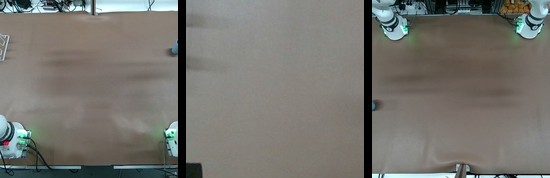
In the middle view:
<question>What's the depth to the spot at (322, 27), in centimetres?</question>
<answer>around 55.2 cm</answer>
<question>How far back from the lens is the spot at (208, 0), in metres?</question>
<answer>around 0.564 m</answer>
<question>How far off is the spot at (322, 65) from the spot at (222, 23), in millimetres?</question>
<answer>around 177 mm</answer>
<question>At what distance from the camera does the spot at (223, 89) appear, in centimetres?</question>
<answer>around 59.1 cm</answer>
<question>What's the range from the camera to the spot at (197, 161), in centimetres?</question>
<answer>around 62.1 cm</answer>
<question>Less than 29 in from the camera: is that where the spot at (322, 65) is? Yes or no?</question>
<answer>yes</answer>
